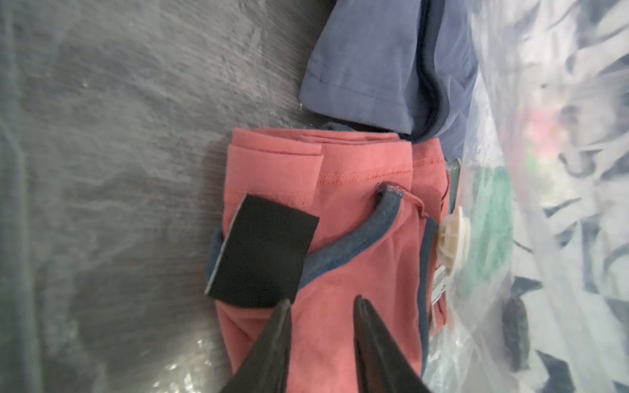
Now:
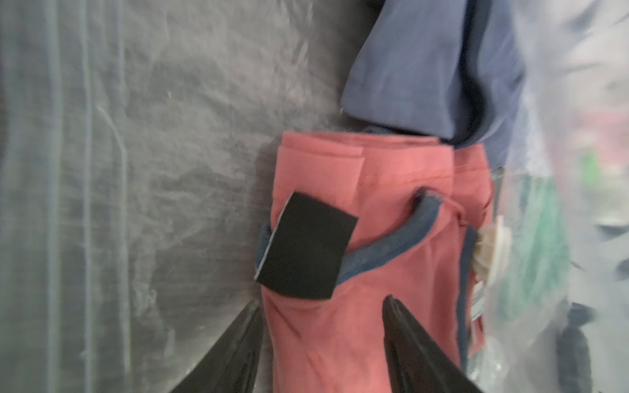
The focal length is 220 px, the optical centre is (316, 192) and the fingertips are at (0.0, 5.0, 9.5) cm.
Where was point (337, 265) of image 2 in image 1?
[299, 267]
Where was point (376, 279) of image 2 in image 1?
[341, 277]
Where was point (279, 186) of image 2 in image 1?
[230, 188]
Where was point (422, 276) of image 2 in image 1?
[385, 270]
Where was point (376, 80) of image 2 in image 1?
[335, 73]
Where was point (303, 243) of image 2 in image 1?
[259, 250]
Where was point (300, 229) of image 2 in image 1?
[255, 235]
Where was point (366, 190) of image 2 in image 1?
[327, 188]
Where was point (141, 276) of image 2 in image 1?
[54, 306]
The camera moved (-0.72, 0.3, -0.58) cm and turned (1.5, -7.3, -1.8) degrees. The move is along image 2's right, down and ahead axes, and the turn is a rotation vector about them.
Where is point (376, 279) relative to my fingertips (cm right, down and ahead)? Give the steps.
Same point in image 1: (341, 277)
Lens distortion: small
Corrected for the turn = (341, 277) rotated by (-1.5, 7.3, 1.8) degrees = (367, 287)
Parallax in x = 367 − 376 = -9 px, too small to triangulate
Estimated depth ≈ 12.3 cm
Right of the camera ≈ 3.4 cm
Down from the camera ≈ 4.5 cm
From the fingertips = (right, down, depth) − fingertips = (3.4, 4.5, 12.3) − (0.0, 5.0, 9.5) = (3.4, -0.5, 2.8) cm
Between the fingers? no
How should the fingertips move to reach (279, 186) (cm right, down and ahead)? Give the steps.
Same point in image 1: (230, 188)
Lens distortion: small
Corrected for the turn = (230, 188) rotated by (-1.5, 7.3, 1.8) degrees = (261, 192)
Parallax in x = 261 − 279 = -18 px
Pixels from centre = 261 − 316 = -55 px
Depth = (focal length × move right − pixels from centre × move ahead) / parallax = (220 × (-0.72) − (-55) × (-0.58)) / (-18) = (-158.4 − 31.9) / (-18) = -190.3 / (-18) = 10.6 cm
Right of the camera = (x − centre x) × depth / focal length = (279 − 316) × 10.6 / 220 = -1.8 cm
Down from the camera = (y − centre y) × depth / focal length = (186 − 192) × 10.6 / 220 = -0.3 cm
From the fingertips = (right, down, depth) − fingertips = (-1.8, -0.3, 10.6) − (0.0, 5.0, 9.5) = (-1.8, -5.3, 1.1) cm
Between the fingers? no
